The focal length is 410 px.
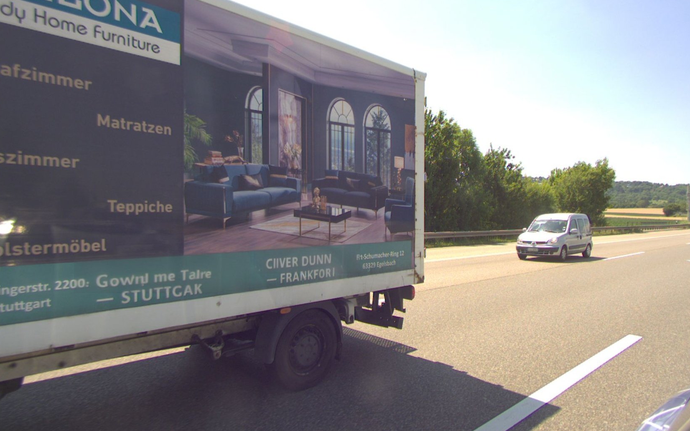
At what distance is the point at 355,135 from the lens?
152 inches

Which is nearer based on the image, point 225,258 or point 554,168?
point 225,258

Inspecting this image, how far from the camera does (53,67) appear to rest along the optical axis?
2198 mm

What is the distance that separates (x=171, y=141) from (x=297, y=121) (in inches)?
41.4

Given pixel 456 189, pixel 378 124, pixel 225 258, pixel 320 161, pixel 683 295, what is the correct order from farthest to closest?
pixel 456 189
pixel 683 295
pixel 378 124
pixel 320 161
pixel 225 258

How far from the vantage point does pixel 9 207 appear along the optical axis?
2.24 meters

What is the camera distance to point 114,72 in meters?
2.41

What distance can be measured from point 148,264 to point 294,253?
115 cm

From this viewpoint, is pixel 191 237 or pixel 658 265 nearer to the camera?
pixel 191 237

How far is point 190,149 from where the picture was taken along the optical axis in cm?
276

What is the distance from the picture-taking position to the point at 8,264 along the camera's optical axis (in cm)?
217

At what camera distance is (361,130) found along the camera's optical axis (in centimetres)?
389

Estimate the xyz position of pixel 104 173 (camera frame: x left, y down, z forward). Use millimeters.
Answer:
(1416, -239, 2369)

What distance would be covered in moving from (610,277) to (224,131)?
11.2 meters

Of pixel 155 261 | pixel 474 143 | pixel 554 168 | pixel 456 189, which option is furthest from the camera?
pixel 554 168

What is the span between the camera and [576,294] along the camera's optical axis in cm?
836

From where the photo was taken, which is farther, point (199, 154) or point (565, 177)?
point (565, 177)

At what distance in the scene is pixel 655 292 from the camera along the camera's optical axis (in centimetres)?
891

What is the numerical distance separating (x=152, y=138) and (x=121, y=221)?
21.2 inches

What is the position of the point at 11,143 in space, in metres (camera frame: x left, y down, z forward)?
(1.89, -0.40, 2.26)

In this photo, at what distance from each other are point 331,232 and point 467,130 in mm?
30592

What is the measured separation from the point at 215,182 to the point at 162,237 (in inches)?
20.7

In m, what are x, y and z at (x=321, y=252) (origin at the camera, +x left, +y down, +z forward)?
(0.21, 0.31, 3.54)
